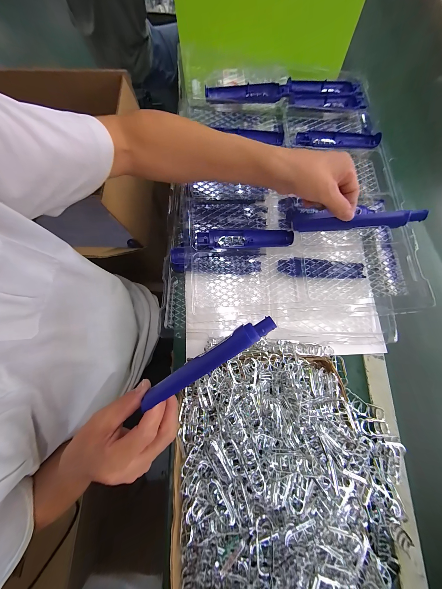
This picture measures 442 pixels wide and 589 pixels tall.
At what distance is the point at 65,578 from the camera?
43.4 centimetres

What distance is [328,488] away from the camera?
10.79 inches

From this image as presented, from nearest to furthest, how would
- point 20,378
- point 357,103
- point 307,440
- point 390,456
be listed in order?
1. point 20,378
2. point 307,440
3. point 390,456
4. point 357,103

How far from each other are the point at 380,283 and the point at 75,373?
0.55m

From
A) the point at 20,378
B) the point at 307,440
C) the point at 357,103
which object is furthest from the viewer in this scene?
the point at 357,103

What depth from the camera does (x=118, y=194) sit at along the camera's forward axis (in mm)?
473

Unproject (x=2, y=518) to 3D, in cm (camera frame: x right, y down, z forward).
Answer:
(-26.6, 27.3, 25.0)

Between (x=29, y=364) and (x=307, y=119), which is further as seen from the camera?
(x=307, y=119)

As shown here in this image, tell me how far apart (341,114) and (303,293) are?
41.9 cm

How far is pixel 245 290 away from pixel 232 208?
164 millimetres

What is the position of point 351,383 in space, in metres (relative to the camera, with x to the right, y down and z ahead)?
(0.231, 0.157, 0.364)

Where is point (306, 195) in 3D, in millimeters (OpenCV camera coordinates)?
(123, -141, 294)

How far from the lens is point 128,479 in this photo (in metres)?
0.21

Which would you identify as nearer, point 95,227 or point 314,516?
point 314,516

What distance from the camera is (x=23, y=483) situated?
29.7cm

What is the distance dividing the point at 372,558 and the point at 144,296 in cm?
58.5

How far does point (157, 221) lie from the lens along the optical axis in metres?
0.68

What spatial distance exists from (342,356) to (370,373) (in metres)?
0.06

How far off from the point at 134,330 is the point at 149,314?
0.262 feet

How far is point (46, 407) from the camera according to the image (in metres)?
0.29

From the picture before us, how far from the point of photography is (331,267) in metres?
0.39

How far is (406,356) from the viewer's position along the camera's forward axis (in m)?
0.75

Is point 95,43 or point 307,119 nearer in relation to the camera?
point 307,119
